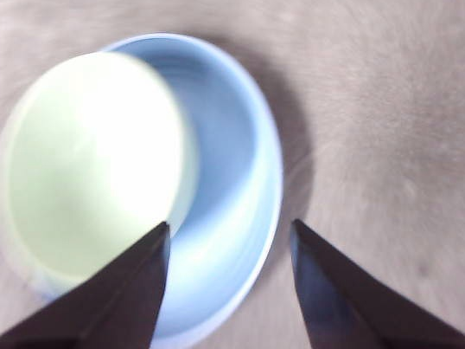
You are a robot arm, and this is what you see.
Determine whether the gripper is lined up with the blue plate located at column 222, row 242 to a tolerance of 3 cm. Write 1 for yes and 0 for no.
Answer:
0
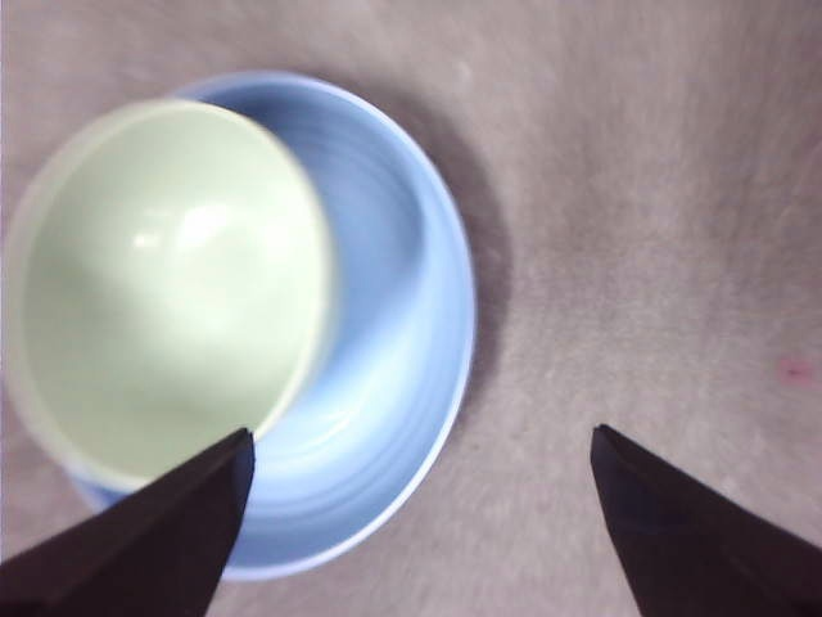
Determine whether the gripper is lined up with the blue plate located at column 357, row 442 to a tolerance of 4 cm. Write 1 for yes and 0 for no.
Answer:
0
